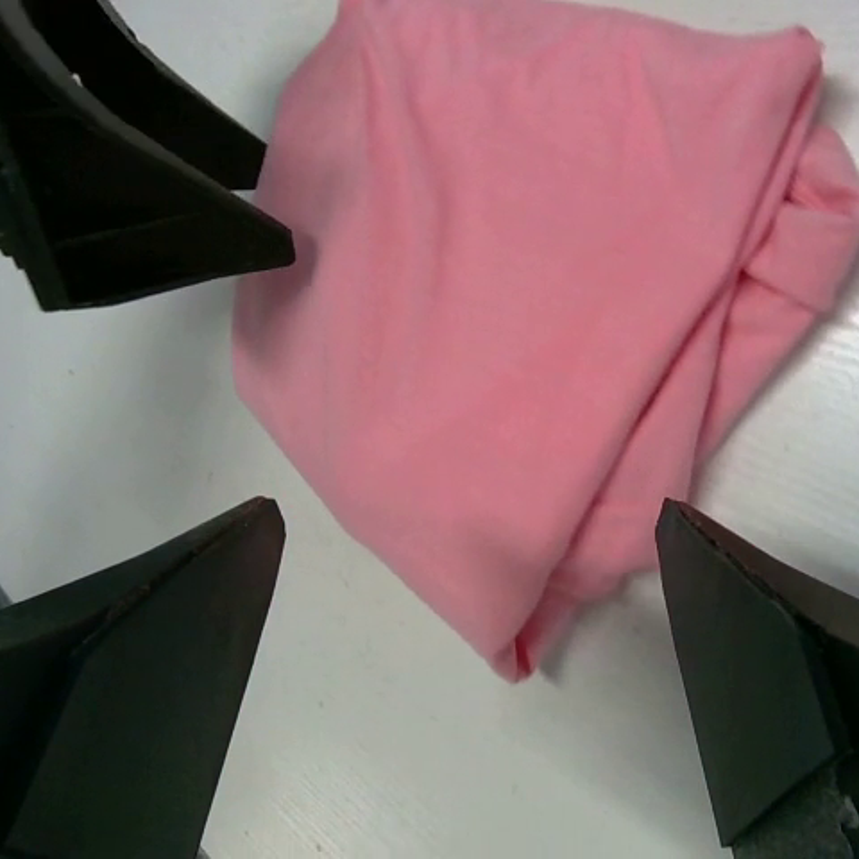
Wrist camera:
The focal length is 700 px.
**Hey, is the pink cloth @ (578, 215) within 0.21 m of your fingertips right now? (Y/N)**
Y

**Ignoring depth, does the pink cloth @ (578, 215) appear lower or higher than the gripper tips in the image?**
higher

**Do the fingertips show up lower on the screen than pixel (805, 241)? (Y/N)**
Y

